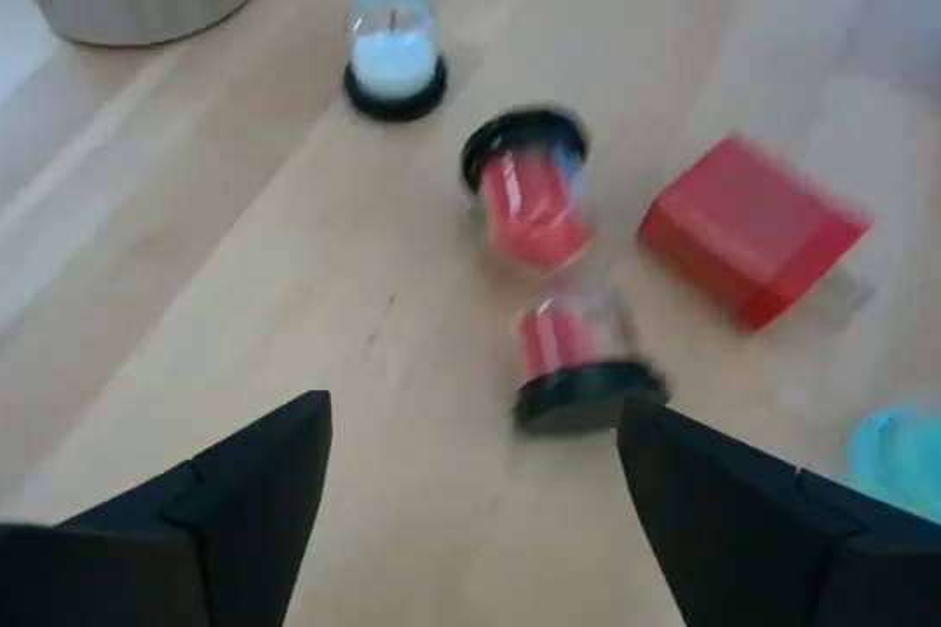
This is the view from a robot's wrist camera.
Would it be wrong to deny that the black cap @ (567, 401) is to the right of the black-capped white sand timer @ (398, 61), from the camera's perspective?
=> yes
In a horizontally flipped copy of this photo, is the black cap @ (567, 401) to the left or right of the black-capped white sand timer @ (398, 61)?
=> left
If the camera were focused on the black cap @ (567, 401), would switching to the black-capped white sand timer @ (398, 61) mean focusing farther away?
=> yes
